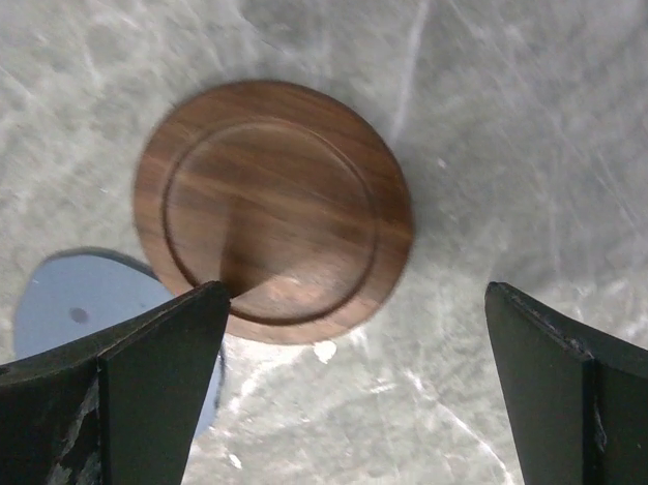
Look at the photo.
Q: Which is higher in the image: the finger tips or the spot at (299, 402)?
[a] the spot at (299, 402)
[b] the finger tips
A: b
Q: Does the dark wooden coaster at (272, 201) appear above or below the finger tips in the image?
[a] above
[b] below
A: a
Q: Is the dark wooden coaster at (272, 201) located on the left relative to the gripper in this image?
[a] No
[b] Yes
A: b
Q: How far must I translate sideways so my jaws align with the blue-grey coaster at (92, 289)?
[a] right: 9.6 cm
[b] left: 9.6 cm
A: b
